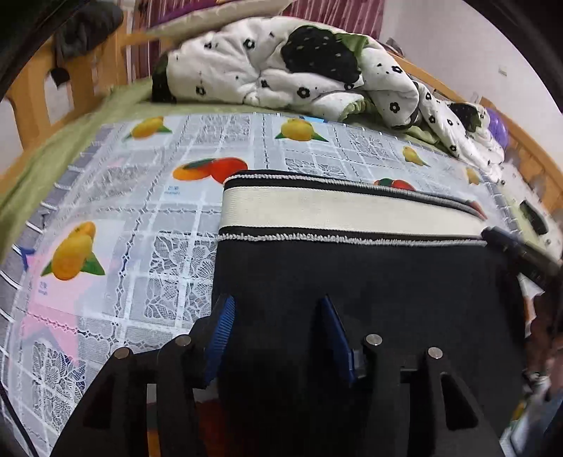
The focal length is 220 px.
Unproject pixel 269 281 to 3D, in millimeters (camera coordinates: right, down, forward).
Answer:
(-5, 21, 118)

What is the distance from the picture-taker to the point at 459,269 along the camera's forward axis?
12.9 centimetres

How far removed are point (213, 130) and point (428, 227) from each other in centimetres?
30.3

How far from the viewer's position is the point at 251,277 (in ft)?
0.390

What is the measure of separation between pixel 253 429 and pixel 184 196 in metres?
0.198

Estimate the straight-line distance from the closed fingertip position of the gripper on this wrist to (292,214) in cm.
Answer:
5.4

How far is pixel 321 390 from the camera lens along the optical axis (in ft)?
0.294

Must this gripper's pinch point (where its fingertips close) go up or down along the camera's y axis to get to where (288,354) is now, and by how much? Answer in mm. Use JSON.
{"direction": "down", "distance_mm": 21}

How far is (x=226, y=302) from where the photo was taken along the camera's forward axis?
0.339 ft

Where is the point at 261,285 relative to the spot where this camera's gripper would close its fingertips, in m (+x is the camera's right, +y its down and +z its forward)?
(-0.009, -0.012, -0.013)

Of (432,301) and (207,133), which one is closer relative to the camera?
(432,301)

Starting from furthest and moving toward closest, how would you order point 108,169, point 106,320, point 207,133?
point 207,133, point 108,169, point 106,320

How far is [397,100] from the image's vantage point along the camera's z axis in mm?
343

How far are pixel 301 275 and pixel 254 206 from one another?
5.2 cm

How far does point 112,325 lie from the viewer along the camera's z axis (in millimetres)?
113

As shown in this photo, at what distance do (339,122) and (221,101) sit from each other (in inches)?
9.99

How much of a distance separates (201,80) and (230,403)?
1.632ft

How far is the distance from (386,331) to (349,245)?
0.189 ft

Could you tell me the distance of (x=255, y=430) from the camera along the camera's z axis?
7.7cm

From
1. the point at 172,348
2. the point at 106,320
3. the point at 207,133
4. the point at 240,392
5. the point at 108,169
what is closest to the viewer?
the point at 172,348

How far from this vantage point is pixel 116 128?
258mm

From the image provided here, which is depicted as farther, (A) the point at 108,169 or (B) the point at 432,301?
(A) the point at 108,169

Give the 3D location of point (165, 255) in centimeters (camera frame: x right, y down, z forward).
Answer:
(-8.9, 0.9, 15.5)

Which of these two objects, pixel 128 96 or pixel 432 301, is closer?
pixel 432 301

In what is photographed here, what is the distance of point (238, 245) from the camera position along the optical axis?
0.416 ft

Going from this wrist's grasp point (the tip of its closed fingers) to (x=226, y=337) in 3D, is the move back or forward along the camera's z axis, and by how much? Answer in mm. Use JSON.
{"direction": "back", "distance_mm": 36}

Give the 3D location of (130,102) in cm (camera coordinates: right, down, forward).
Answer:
(-41.4, -39.9, 40.4)
